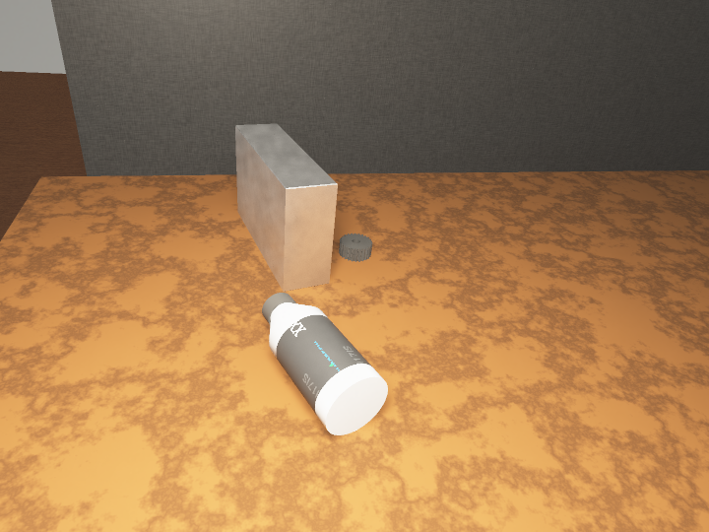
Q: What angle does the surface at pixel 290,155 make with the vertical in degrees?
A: ~90°
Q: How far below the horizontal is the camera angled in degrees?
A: ~32°
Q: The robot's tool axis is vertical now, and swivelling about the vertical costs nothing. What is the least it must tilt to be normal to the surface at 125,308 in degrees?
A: ~0°
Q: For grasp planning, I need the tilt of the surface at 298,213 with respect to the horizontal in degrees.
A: ~90°
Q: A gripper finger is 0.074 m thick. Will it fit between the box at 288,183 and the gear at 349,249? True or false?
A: False
